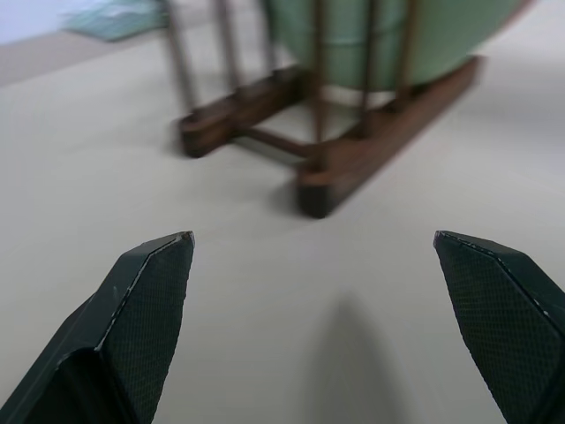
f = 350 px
Prompt: I need to know which is nearer the camera, the rack located at (353, 160) or the surface at (451, 85).
Response: The rack located at (353, 160) is nearer.

Prompt: am i right that the surface at (493, 320) is further from camera than the green plate located at (388, 35)
Answer yes or no.
Response: no

Prompt: Roughly how far is the green plate located at (388, 35) from the surface at (350, 302) in the actual scene?
Response: Around 133 mm.

Prompt: Out of the surface at (367, 189) and the surface at (322, 314), which one is the farther away?
Response: The surface at (367, 189) is further away.

